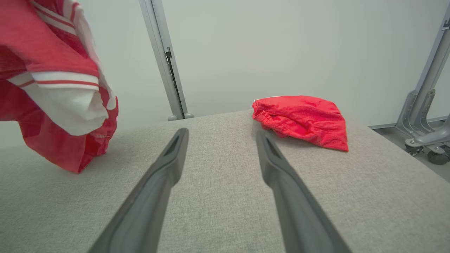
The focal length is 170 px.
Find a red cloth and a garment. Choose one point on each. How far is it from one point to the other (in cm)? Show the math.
Red cloth: pixel (302, 117), depth ≈ 27.2 cm
Garment: pixel (58, 97), depth ≈ 17.0 cm
Difference in the image plane ≈ 29.6 cm
Depth difference = 27.2 − 17.0 = 10.2 cm
Total distance = √(difference in the image plane² + depth difference²) = √(29.6² + 10.2²) = 31.3 cm
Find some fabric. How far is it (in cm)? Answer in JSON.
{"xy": [380, 194], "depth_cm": 18.7}
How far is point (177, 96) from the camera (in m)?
0.68
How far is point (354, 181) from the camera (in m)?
0.21
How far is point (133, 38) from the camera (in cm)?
55.3
